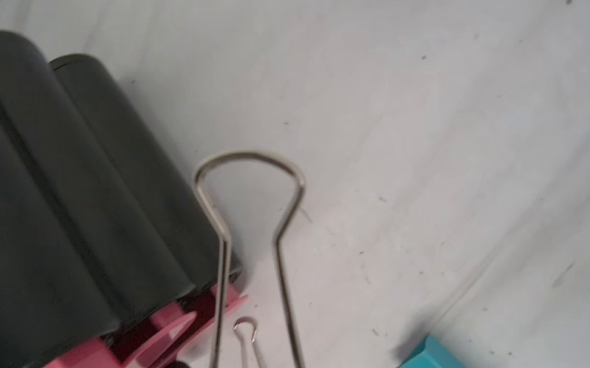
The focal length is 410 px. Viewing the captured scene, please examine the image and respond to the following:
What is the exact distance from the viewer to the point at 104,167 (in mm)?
234

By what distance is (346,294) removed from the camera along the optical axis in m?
0.265

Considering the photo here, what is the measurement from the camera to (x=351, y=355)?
0.870 feet

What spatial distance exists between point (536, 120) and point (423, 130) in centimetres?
5.4

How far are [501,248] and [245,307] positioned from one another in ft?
0.554

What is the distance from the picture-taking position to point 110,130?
27.2 centimetres

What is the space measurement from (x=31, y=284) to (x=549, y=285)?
25.0 centimetres

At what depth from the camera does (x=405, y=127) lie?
25.1 centimetres

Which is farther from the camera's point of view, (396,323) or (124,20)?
(124,20)

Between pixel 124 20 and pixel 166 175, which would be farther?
pixel 124 20

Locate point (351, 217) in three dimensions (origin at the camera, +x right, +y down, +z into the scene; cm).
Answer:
(3.4, 2.1, 26.3)

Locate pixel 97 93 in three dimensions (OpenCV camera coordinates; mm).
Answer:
(-142, -60, 286)

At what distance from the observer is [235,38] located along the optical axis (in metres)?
0.292

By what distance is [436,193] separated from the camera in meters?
0.245

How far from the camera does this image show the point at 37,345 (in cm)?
14.1

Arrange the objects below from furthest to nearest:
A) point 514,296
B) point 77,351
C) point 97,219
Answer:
point 514,296 → point 97,219 → point 77,351

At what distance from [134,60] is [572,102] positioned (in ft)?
0.953

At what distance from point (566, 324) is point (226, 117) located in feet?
0.766

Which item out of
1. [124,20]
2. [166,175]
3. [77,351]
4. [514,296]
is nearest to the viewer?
[77,351]

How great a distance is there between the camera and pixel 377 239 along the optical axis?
0.845ft

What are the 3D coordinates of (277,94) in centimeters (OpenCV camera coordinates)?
(-1.4, -5.5, 28.1)

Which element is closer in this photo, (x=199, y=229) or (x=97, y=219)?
(x=97, y=219)

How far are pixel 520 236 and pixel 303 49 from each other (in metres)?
0.163
